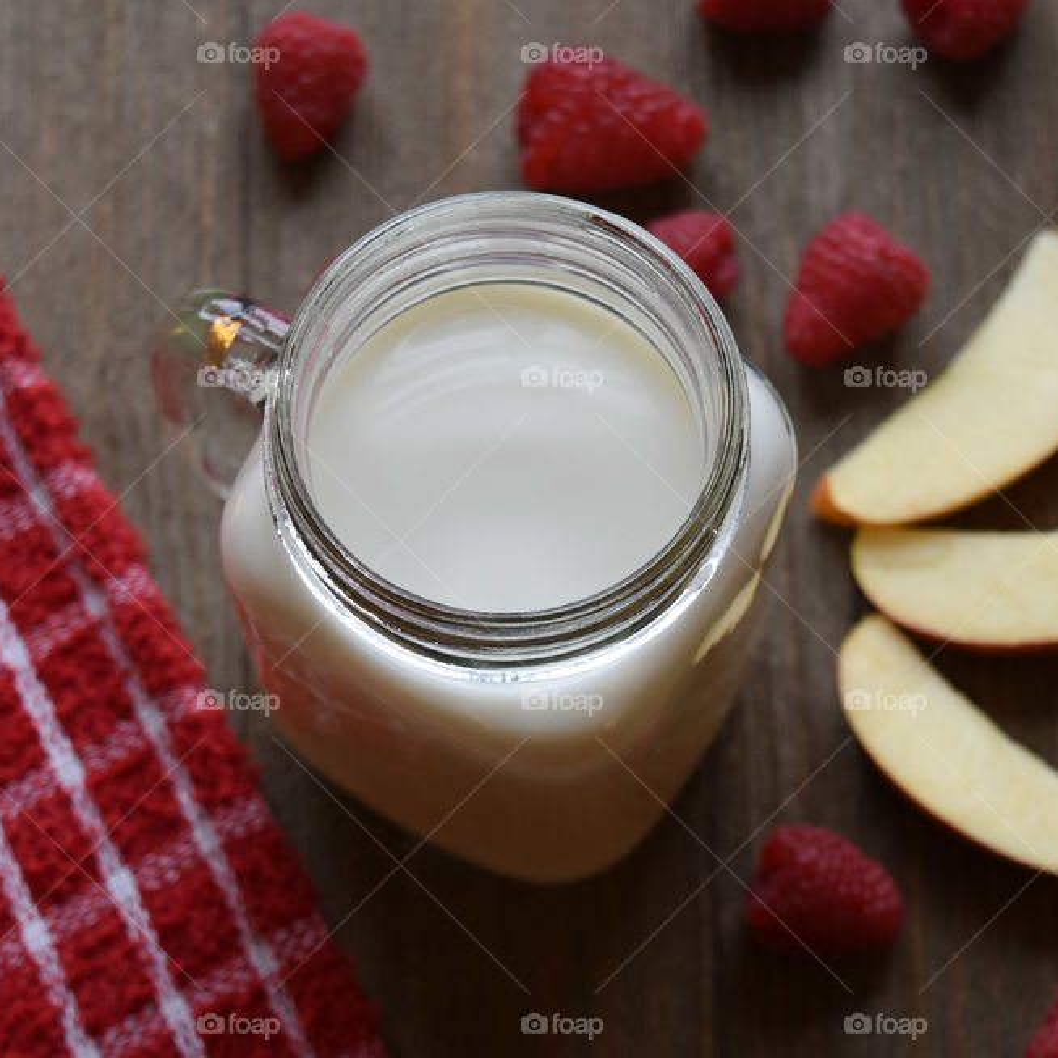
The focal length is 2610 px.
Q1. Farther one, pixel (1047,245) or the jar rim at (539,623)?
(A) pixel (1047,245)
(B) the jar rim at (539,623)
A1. A

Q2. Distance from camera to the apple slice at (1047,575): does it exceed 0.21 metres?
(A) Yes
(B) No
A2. A

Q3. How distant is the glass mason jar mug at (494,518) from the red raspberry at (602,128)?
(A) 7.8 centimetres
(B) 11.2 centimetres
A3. B

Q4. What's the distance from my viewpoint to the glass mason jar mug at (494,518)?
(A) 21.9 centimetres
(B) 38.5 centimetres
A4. B

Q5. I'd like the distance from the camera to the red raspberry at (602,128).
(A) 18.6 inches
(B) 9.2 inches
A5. A

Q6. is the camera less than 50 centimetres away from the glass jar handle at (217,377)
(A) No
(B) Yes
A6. B

